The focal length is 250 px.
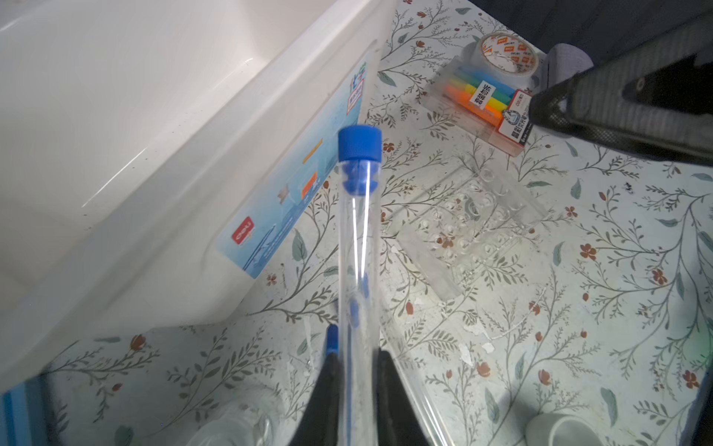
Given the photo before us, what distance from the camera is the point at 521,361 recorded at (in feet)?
0.76

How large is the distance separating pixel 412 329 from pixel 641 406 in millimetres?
213

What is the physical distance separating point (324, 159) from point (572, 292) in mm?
283

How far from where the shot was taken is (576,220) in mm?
293

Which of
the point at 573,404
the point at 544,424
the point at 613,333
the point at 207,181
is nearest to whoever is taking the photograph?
the point at 207,181

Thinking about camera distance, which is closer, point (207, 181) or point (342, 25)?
point (207, 181)

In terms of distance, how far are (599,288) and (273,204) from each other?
0.34m

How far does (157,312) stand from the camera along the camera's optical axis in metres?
0.12

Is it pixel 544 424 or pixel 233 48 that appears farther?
pixel 233 48

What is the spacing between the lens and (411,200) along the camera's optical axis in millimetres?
285

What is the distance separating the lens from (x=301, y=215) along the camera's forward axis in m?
0.27

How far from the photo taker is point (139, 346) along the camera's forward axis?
0.685 ft

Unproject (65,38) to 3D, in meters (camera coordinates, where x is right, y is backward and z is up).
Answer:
(-0.226, -0.194, 0.133)

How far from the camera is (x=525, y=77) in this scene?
0.35 meters

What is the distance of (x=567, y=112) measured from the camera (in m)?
0.10

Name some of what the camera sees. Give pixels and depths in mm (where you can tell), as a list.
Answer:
- clear blue-capped test tube [357,231]
- clear tube rack [474,216]
- tape roll [505,58]: 399 mm

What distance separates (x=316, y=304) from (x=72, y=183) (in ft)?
0.82

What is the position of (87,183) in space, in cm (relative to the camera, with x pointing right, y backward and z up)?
(-26.3, -24.3, 3.7)
